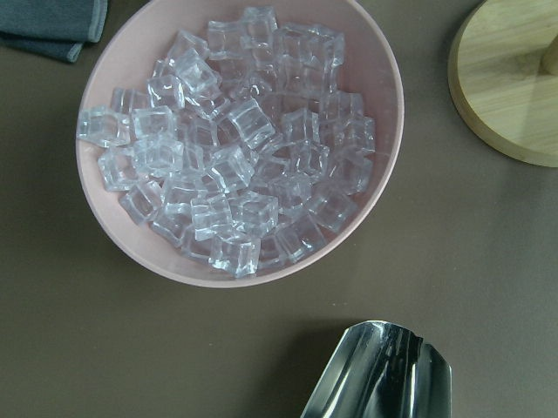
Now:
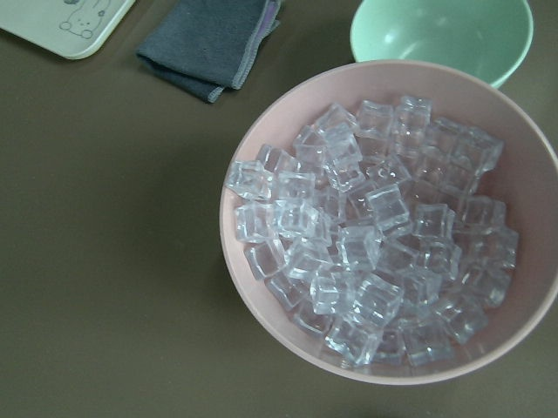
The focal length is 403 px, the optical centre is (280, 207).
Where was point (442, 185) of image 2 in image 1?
[303, 91]
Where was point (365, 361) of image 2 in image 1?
[250, 271]
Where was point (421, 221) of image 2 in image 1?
[290, 131]
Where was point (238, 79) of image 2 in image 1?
[94, 31]
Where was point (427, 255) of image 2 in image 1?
[298, 161]
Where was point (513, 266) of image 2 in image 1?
[373, 150]
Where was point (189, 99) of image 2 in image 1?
[49, 64]
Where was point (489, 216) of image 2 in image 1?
[347, 109]
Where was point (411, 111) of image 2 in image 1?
[254, 21]
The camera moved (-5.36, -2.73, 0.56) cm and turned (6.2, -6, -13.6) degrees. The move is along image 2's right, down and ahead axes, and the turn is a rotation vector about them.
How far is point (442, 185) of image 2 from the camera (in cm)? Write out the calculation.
In image 1: (303, 91)
Lens distortion: small
With the camera's turn undone = (303, 91) rotated by (-6.2, 6, 13.6) degrees = (366, 149)
Parallax in x = 366 - 442 = -76 px
Pixels from centre = 366 - 280 = 86 px
Depth = (focal length * move right - pixels from centre * move ahead) / parallax = (403 * (-5.36) - 86 * 0.56) / (-76) = (-2160.08 - 48.16) / (-76) = -2208.24 / (-76) = 29.1 cm
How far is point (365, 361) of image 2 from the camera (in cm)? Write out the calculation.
In image 1: (250, 271)
Lens distortion: small
With the camera's turn undone = (250, 271) rotated by (-6.2, 6, 13.6) degrees = (272, 312)
Parallax in x = 272 - 365 = -93 px
Pixels from centre = 272 - 280 = -8 px
Depth = (focal length * move right - pixels from centre * move ahead) / parallax = (403 * (-5.36) - (-8) * 0.56) / (-93) = (-2160.08 - (-4.48)) / (-93) = -2155.6 / (-93) = 23.2 cm
